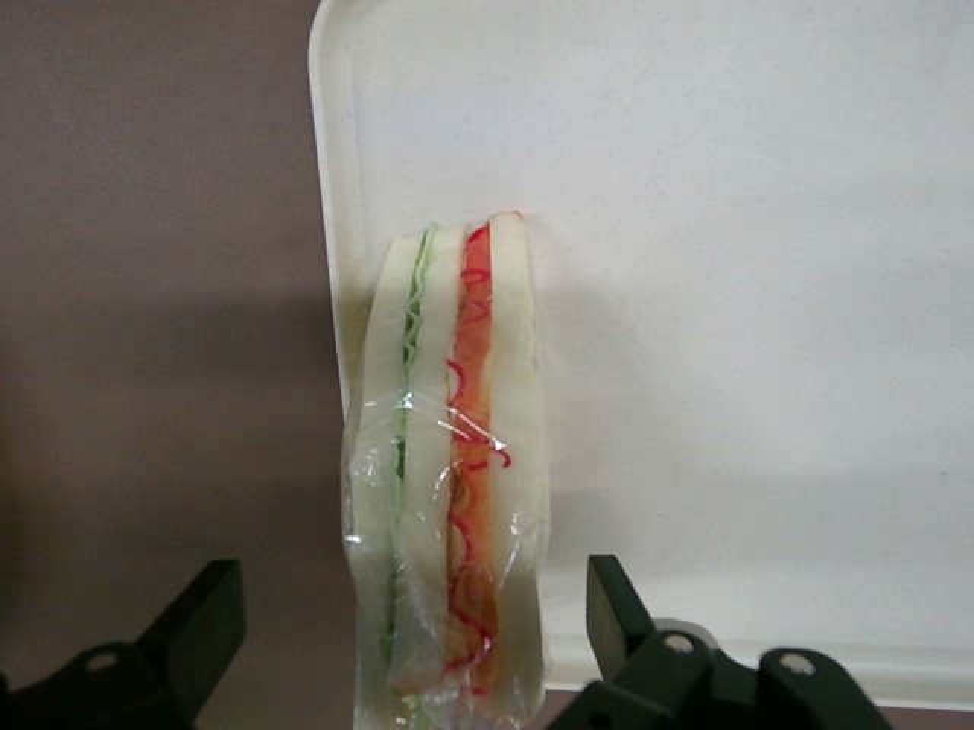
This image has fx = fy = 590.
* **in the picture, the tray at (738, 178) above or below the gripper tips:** above
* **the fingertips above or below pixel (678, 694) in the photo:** above
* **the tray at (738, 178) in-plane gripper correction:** right by 3.7 inches and up by 4.3 inches
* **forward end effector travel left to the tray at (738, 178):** 1.8 inches
